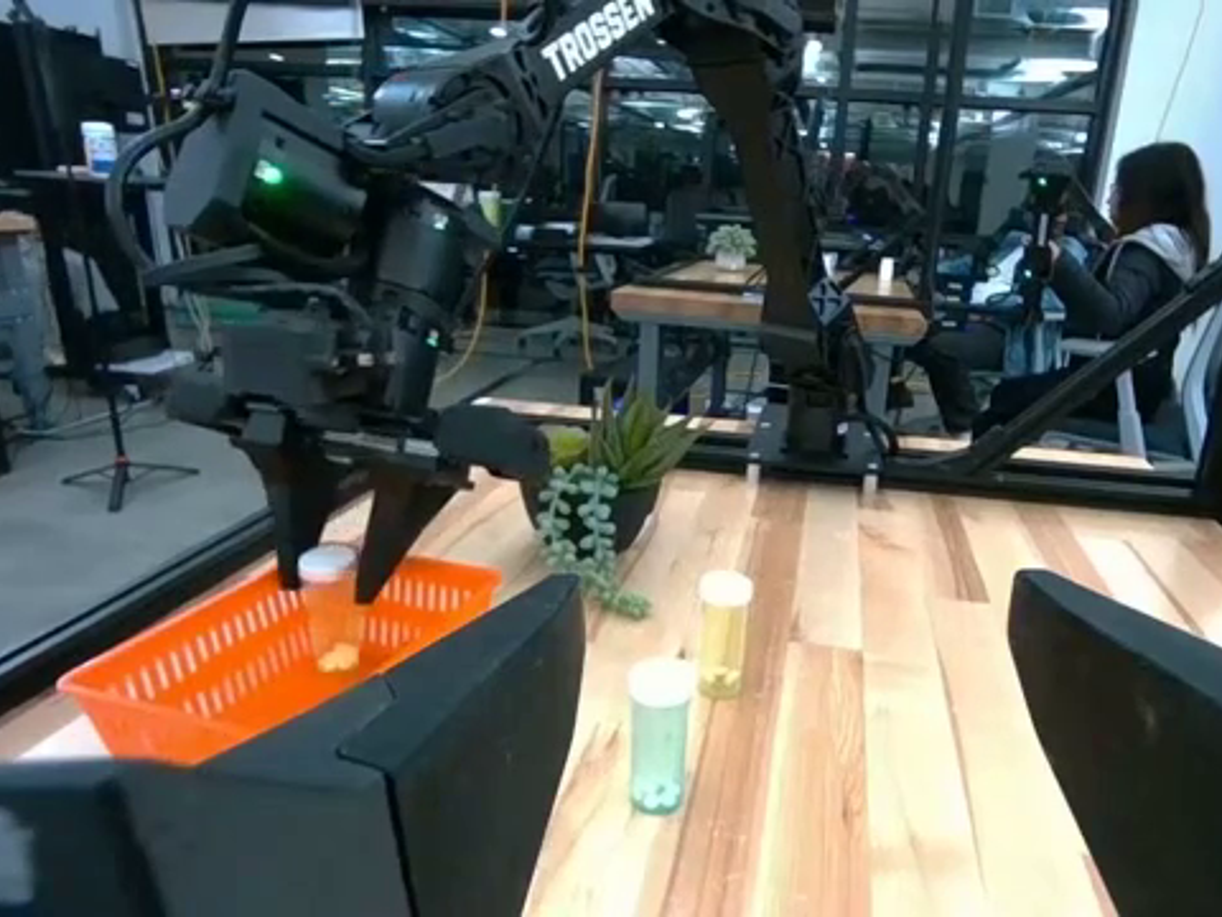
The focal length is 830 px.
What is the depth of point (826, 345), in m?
0.714
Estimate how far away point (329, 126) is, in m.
0.380
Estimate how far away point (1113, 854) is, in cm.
8.3
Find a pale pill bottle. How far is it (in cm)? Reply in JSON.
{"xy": [721, 587], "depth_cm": 42.0}
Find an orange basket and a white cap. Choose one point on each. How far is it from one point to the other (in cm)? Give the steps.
Orange basket: at (212, 676), depth ≈ 38.2 cm
White cap: at (660, 676), depth ≈ 33.7 cm
Difference across the image ≈ 21.4 cm
Depth difference = 38.2 - 33.7 = 4.5 cm
Total distance = sqrt(difference across the image^2 + depth difference^2) = sqrt(21.4^2 + 4.5^2) = 21.9 cm
